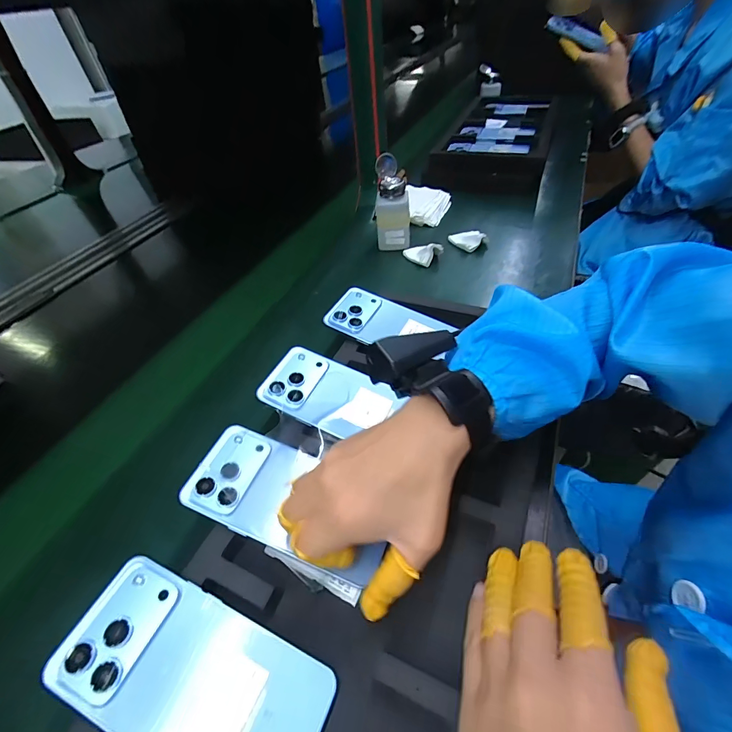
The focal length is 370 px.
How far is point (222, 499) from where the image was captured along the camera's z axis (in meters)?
0.290

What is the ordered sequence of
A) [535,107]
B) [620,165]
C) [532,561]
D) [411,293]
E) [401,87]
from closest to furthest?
[532,561] → [411,293] → [535,107] → [620,165] → [401,87]

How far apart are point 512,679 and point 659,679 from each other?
0.069m

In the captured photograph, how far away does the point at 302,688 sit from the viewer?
22.8 centimetres

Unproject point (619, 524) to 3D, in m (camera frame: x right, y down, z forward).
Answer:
(0.276, 0.173, 0.404)

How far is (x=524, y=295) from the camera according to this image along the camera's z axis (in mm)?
289

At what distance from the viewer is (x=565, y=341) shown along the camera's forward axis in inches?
10.16

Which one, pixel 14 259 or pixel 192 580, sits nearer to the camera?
pixel 192 580

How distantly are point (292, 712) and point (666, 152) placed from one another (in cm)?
91.5

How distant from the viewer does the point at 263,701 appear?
22.2cm

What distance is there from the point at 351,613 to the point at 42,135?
1235mm

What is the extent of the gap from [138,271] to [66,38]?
4.262ft

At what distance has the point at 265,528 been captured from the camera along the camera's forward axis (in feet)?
0.928

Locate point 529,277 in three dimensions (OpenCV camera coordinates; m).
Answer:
(0.226, -0.123, 0.516)

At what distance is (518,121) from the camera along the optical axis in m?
0.845

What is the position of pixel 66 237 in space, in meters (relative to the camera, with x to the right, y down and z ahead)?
(-1.511, -0.649, 1.879)

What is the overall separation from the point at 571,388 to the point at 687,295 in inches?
3.88

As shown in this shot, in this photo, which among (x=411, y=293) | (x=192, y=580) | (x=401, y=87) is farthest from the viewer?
(x=401, y=87)

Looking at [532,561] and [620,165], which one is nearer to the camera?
[532,561]

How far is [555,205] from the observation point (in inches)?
26.38

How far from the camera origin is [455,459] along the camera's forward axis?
0.238 meters

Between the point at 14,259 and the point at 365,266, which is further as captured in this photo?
the point at 14,259

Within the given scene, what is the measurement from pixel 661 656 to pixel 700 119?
789mm
